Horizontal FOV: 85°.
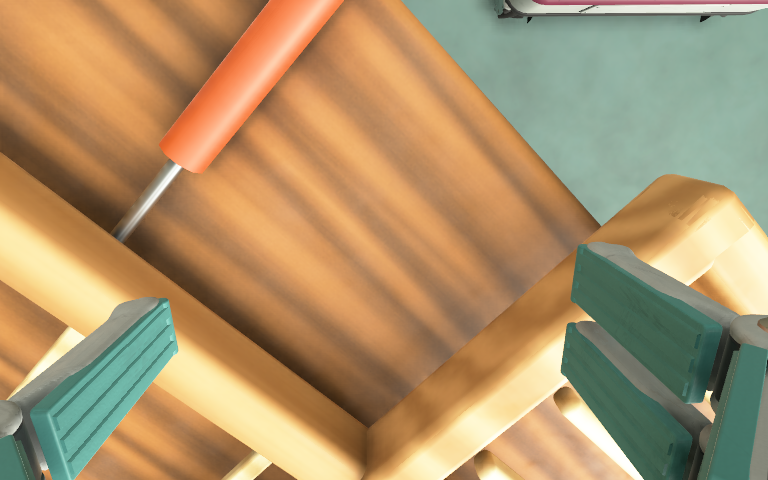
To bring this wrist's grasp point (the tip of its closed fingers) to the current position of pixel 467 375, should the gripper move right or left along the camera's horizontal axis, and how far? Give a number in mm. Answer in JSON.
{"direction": "right", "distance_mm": 52}

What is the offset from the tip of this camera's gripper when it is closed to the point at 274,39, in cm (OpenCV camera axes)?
(-5.3, -12.6, 8.5)

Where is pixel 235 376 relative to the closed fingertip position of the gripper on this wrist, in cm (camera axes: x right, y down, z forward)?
(-8.0, 5.2, 10.5)

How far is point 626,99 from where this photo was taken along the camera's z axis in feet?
3.316

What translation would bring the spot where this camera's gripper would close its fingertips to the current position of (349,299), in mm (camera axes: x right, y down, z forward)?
(-21, 18, 162)

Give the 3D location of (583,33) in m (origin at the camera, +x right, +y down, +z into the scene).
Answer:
(0.458, -0.474, 0.961)

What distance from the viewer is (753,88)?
101.4cm

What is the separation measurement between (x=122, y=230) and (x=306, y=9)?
166mm

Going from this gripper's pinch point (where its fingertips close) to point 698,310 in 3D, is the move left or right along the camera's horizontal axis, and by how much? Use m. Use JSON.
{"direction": "right", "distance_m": 0.068}

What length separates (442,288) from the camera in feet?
0.952

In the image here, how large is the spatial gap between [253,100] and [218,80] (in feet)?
0.064

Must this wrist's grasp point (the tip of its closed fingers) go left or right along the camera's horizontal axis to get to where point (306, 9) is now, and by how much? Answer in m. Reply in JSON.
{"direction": "left", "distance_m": 0.036}

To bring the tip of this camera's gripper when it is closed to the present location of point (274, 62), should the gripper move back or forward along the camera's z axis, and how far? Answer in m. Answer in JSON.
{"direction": "forward", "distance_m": 0.091}

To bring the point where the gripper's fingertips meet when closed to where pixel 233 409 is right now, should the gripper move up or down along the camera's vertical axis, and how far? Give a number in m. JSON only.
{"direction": "down", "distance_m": 0.071}

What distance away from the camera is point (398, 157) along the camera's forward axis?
10.26 inches

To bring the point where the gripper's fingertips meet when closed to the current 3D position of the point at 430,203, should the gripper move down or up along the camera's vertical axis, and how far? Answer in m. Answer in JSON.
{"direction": "up", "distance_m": 0.047}

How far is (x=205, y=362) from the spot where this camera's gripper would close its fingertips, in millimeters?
142

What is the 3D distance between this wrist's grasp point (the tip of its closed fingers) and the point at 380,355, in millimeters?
187

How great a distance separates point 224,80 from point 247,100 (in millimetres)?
14

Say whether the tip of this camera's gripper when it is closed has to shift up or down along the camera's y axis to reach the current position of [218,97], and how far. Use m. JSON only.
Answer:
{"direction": "up", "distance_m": 0.099}
